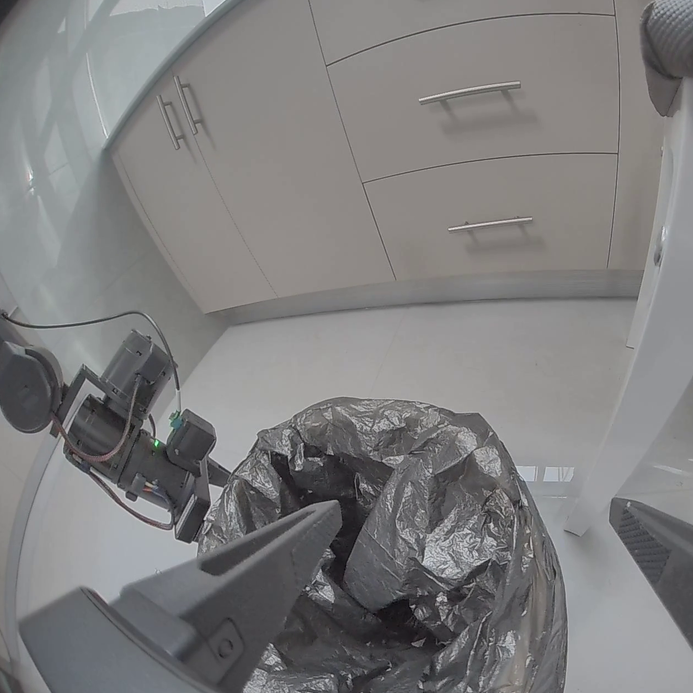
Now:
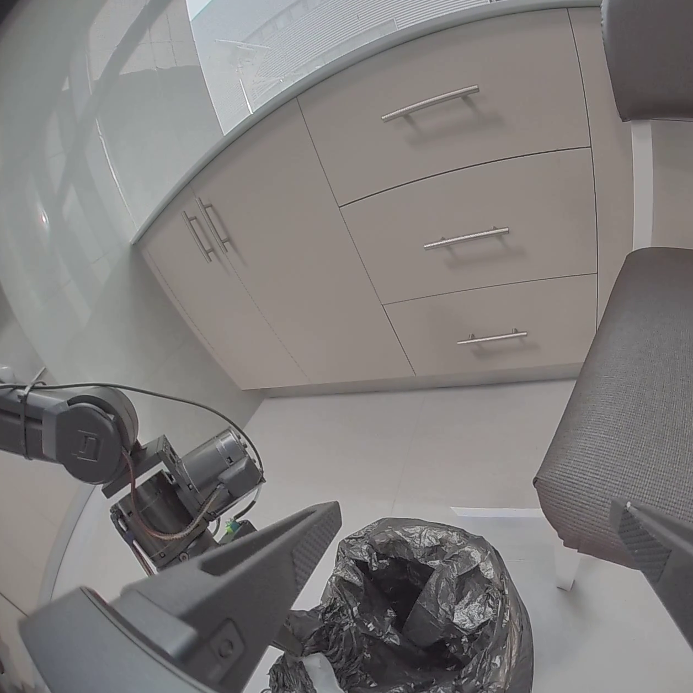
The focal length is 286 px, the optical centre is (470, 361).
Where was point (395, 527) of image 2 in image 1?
[339, 405]
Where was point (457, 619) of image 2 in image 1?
[431, 560]
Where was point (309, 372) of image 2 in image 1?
[276, 282]
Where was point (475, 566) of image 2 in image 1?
[467, 456]
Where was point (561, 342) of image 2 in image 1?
[571, 239]
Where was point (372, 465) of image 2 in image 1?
[338, 385]
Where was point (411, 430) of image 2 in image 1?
[387, 347]
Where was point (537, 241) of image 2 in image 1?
[551, 106]
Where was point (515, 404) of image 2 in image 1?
[511, 320]
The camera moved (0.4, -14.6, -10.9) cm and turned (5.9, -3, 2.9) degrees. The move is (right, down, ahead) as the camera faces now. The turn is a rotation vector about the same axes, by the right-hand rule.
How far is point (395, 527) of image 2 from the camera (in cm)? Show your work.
In image 1: (339, 405)
Lens distortion: too large to triangulate
Estimated depth ≈ 32.1 cm
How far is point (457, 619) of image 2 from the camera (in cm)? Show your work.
In image 1: (431, 560)
Lens distortion: too large to triangulate
Estimated depth ≈ 23.7 cm
